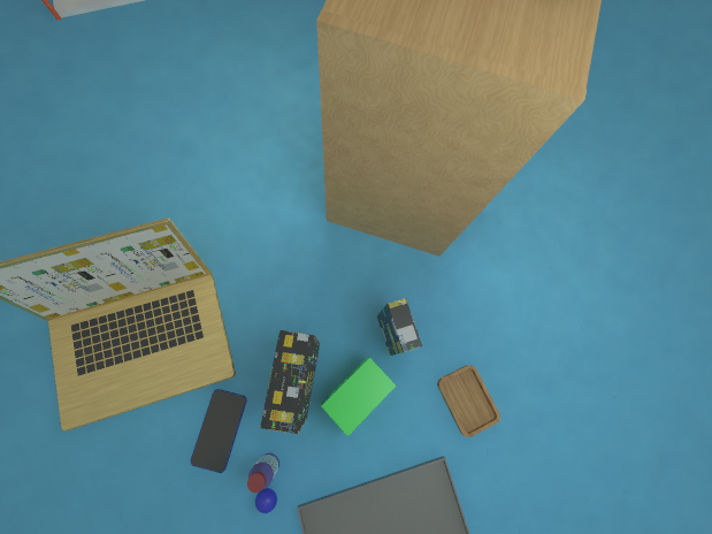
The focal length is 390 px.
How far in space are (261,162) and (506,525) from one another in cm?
97.6

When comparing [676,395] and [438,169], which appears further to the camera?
[676,395]

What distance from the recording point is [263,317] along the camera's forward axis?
0.87m

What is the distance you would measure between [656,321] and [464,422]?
0.53m

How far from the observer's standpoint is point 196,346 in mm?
835

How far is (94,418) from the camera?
78.8 cm

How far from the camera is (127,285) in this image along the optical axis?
81.3 cm

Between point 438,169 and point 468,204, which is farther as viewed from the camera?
point 468,204

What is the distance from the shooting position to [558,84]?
0.40 metres

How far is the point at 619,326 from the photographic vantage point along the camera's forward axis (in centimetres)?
91.3

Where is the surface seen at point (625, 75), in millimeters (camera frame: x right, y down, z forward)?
(771, -549, 1106)

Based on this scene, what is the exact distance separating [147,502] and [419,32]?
0.93m

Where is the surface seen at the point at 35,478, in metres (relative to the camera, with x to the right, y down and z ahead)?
(-0.637, 0.419, 0.765)

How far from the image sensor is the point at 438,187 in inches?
25.03

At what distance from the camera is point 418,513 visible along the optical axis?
784mm

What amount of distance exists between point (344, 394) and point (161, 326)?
0.43 m

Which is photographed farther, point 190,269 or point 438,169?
point 190,269

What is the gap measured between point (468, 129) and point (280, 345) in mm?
440

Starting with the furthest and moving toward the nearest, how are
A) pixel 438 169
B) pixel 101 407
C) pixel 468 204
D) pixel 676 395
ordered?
pixel 676 395 > pixel 101 407 > pixel 468 204 > pixel 438 169

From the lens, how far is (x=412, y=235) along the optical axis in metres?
0.86

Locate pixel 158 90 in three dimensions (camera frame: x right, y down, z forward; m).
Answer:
(-0.520, -0.464, 1.009)

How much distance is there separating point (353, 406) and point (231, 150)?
685mm

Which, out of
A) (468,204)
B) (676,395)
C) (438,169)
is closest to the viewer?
(438,169)
